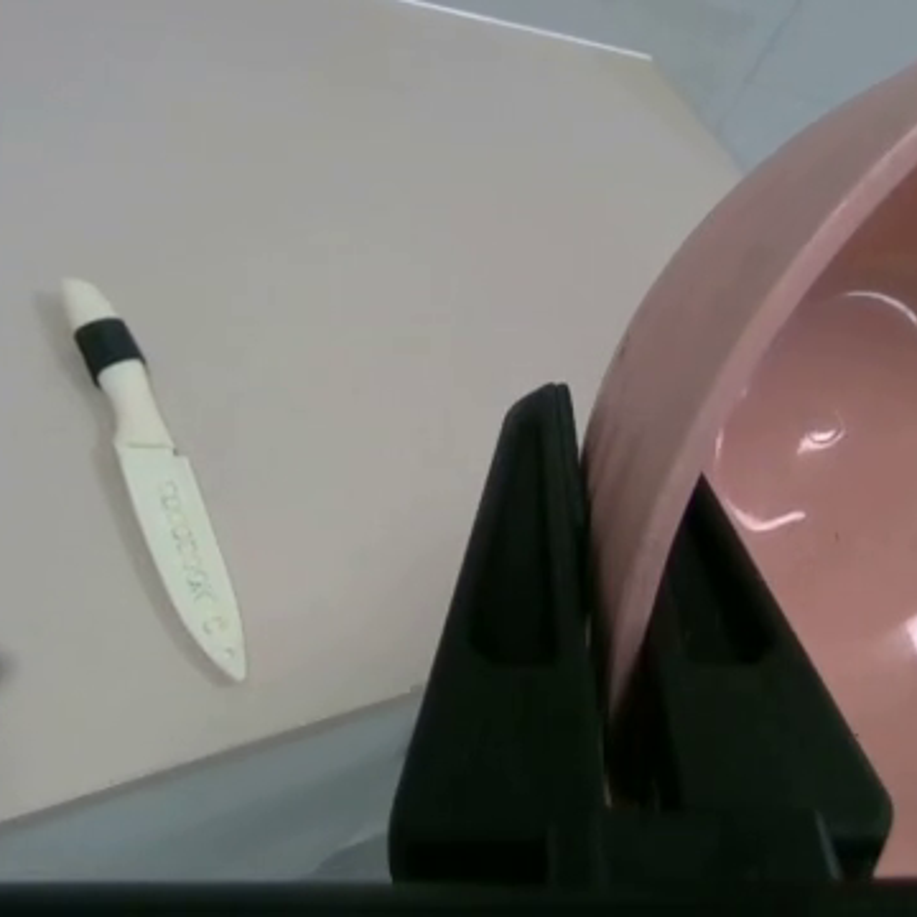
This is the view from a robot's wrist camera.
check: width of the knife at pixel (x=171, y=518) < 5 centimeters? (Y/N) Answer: Y
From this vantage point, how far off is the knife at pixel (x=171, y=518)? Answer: Close to 33.9 centimeters.
